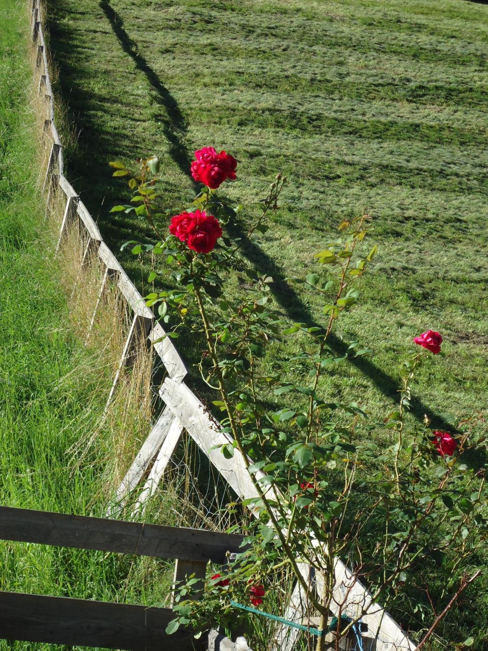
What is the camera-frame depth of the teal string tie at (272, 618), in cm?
572.4
